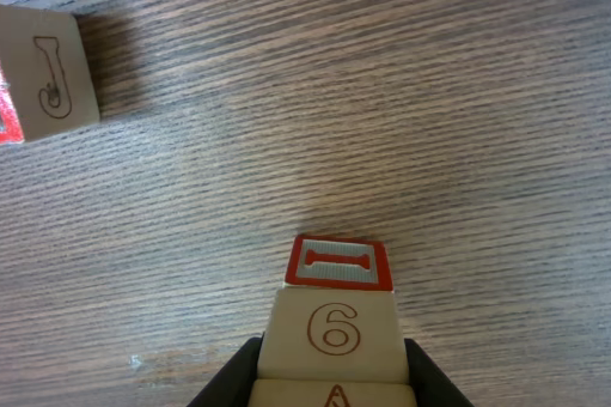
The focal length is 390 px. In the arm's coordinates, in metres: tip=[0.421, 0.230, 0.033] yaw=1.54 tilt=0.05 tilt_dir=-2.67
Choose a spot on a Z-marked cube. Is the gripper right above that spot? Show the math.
Z-marked cube: at (292, 406)
Where the gripper would land: (335, 266)
Error right in the picture ≈ -0.006 m
Error up in the picture ≈ 0.009 m (measured parallel to the ground, though from here the point appears below the landing spot)
Picture right, in the arm's axes = (cos(yaw), sin(yaw)) = (cos(1.54), sin(1.54)) = (0.031, 1.000)
Picture up, in the arm's axes = (-sin(yaw), cos(yaw)) = (-1.000, 0.031)
Move = error right × picture right + error up × picture up = -0.006 × (0.031, 1.000) + 0.009 × (-1.000, 0.031) = (-0.009, -0.006) m
New position = tip + move = (0.421, 0.230) + (-0.009, -0.006) = (0.412, 0.224) m
Distance to move = √((-0.009)² + (-0.006)²) = 0.011 m
Lined up (within 0.02 m)? 0.011 < 0.02, so yes
